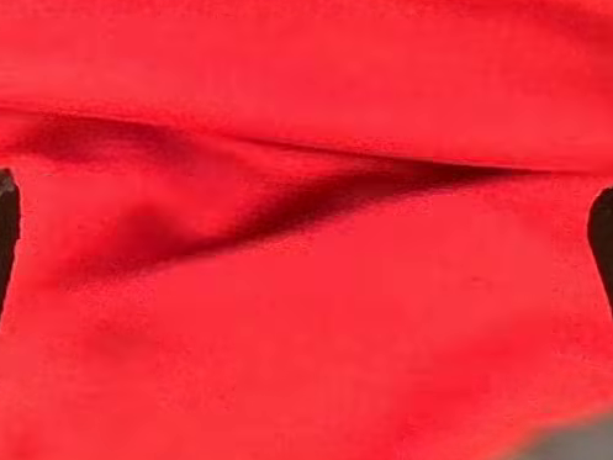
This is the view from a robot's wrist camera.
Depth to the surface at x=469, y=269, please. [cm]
About 20.0 centimetres.
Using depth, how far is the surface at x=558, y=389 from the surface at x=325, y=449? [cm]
About 5.9 centimetres.
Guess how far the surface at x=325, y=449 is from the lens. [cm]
About 20.1 centimetres.
